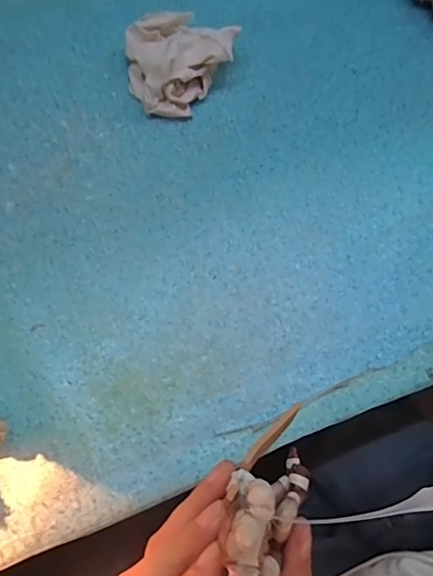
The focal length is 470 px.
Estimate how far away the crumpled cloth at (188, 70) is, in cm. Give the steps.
Edges: (125, 32), (240, 32)
Actual size ≈ 8.7 cm
Apparent size = 240 − 125 = 115 px
Depth = focal length × actual size ÷ apparent size = 470 × 8.7 ÷ 115 = 35.6 cm
